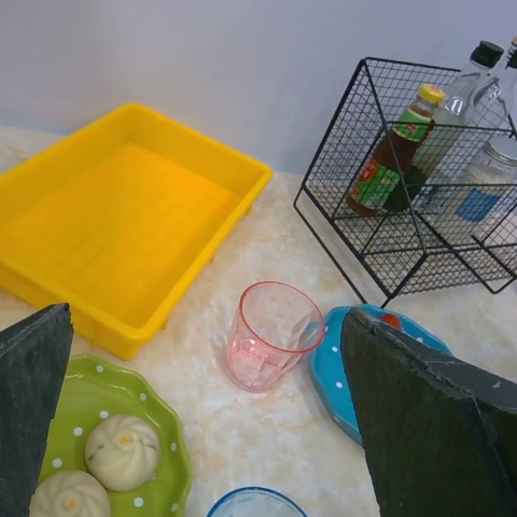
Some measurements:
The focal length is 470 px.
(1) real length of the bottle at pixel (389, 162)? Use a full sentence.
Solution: The overall length of the bottle at pixel (389, 162) works out to 193 millimeters.
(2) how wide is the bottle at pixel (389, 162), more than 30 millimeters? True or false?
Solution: True
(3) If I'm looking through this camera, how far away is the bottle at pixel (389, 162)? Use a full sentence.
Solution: From where the picture was taken, the bottle at pixel (389, 162) is about 629 millimeters away.
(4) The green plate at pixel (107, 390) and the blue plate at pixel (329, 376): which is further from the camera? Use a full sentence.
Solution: In this photo, of the green plate at pixel (107, 390) and the blue plate at pixel (329, 376), the more distant one is the blue plate.
